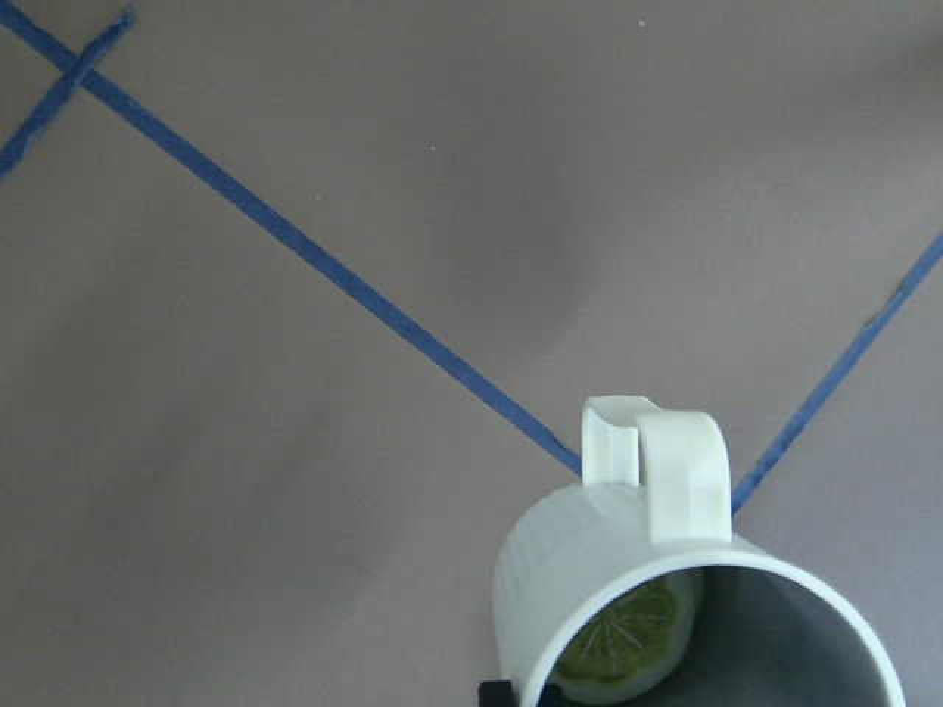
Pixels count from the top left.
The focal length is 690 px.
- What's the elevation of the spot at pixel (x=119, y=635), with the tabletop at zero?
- 0.0 inches.
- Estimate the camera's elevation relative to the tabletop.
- 13.8 inches.
